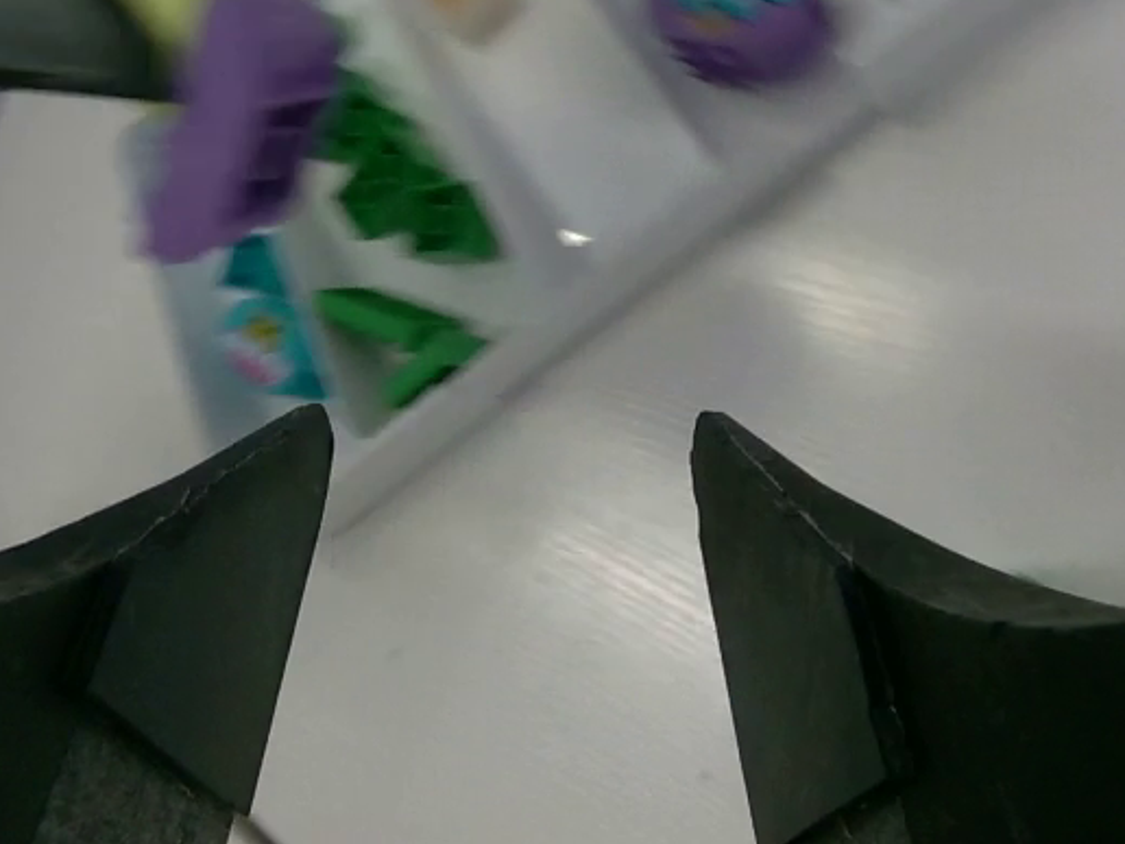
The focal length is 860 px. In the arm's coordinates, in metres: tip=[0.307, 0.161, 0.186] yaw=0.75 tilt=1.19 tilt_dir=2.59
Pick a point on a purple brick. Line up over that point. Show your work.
Purple brick: pixel (262, 64)
Spot straight below the gripper: (811, 473)
Gap right in the picture: about -0.040 m
Gap up in the picture: about 0.070 m
Picture right, in the arm's axes = (cos(yaw), sin(yaw)) = (cos(0.75), sin(0.75)) = (0.732, 0.682)
Picture up, in the arm's axes = (-sin(yaw), cos(yaw)) = (-0.682, 0.732)
Move = gap right * picture right + gap up * picture up = -0.040 * (0.732, 0.682) + 0.070 * (-0.682, 0.732) = (-0.077, 0.024) m
New position = tip + move = (0.307, 0.161) + (-0.077, 0.024) = (0.230, 0.185) m
Distance to move = sqrt((-0.077)^2 + 0.024^2) = 0.081 m
Already lined up (within 0.02 m)? 0.081 >= 0.02, so no
